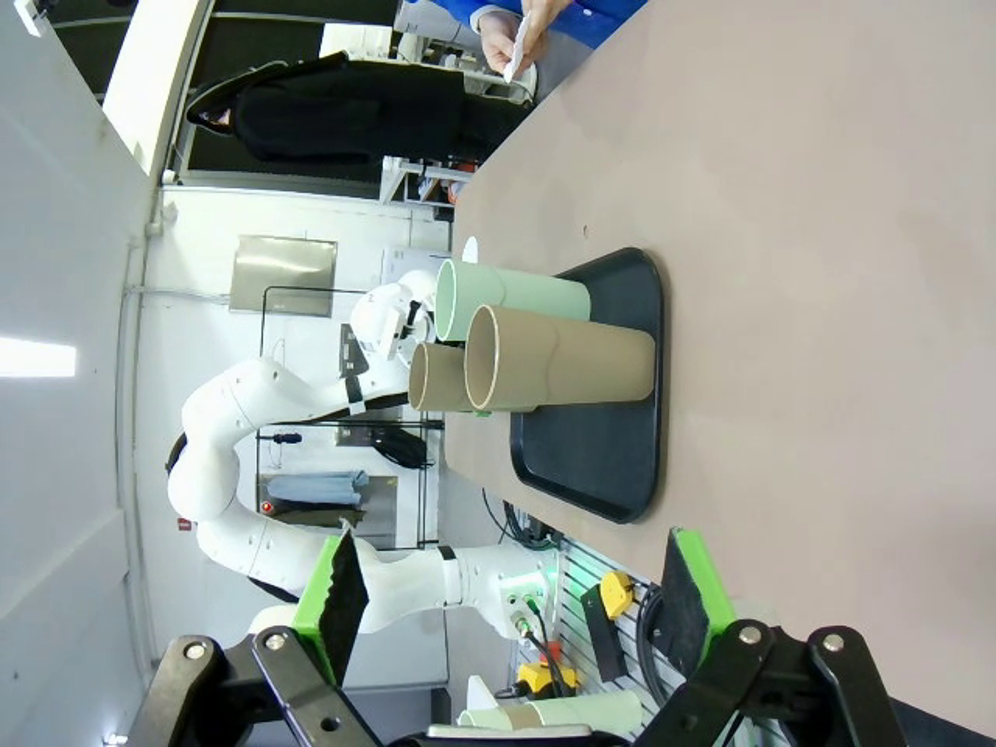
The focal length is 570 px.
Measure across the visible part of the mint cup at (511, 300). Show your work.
Real span ≈ 16.6 cm
Edge pixels: (436, 300), (589, 300)
Apparent span = 589 - 436 = 153 px
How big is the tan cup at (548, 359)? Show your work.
Real span ≈ 16.8 cm
Edge pixels: (465, 356), (655, 365)
Apparent span = √((655 - 465)² + (365 - 356)²) = 190 px
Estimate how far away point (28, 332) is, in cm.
205.9
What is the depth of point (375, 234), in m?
4.23
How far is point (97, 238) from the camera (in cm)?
275.3
